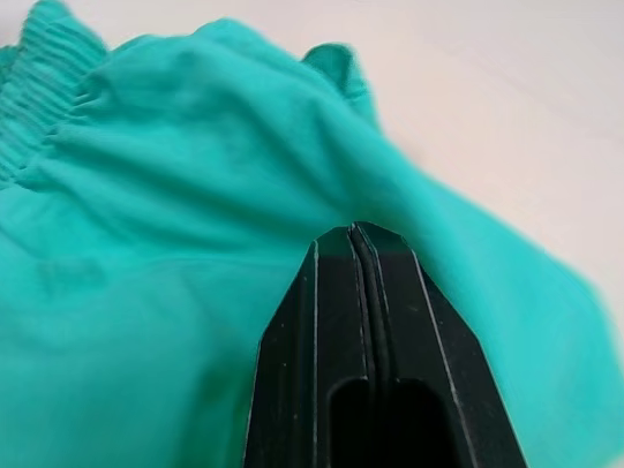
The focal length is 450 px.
From the look of it, the surface at (90, 254) is 4.7 inches from the camera.
Measured from the camera, the surface at (23, 127) is 5.4 inches away.
The 3D distance between the surface at (260, 88) and the surface at (203, 172) comes to 1.0 inches.
Seen from the camera, the surface at (203, 172) lies at a depth of 4.5 inches.
Along the camera's viewing axis, the surface at (218, 58) is 4.7 inches out.
Seen from the camera, the surface at (95, 130) lies further off than the surface at (330, 117) by about 0.9 inches.
